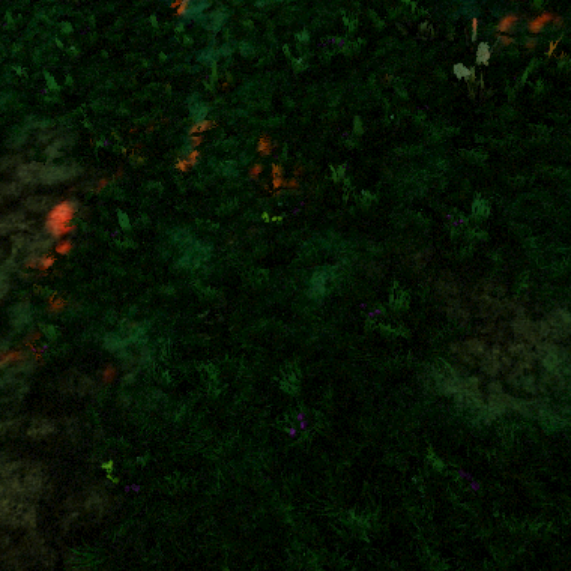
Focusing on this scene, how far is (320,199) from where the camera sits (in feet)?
15.5

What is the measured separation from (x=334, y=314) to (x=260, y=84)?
3374 mm

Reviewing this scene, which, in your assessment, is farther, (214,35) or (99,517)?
(214,35)

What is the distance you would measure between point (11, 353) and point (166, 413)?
186 cm

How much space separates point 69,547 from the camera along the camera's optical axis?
373 cm

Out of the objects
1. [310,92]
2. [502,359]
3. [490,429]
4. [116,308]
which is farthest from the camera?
[310,92]

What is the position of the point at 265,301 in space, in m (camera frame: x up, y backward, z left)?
(-0.16, -4.41, 0.16)

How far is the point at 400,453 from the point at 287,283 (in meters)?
1.87

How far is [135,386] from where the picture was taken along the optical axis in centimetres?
440

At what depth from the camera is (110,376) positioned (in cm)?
457

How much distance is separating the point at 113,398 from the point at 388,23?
5.38 metres

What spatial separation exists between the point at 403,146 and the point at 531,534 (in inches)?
152

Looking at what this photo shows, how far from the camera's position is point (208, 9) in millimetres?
7164

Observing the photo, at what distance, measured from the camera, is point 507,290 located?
3727mm

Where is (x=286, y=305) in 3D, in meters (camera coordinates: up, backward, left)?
(-0.19, -4.31, -0.03)

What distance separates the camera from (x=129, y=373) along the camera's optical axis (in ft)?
14.8

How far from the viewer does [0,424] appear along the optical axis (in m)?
4.52

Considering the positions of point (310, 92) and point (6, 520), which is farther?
point (310, 92)

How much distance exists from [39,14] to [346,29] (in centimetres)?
578

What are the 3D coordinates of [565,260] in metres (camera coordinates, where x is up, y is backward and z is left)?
(0.20, -3.62, -2.26)

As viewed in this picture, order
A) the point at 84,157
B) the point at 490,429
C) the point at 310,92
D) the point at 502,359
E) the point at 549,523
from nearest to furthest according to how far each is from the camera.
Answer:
1. the point at 549,523
2. the point at 490,429
3. the point at 502,359
4. the point at 310,92
5. the point at 84,157

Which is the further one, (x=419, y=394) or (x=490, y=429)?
(x=419, y=394)

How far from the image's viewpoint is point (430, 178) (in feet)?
15.5
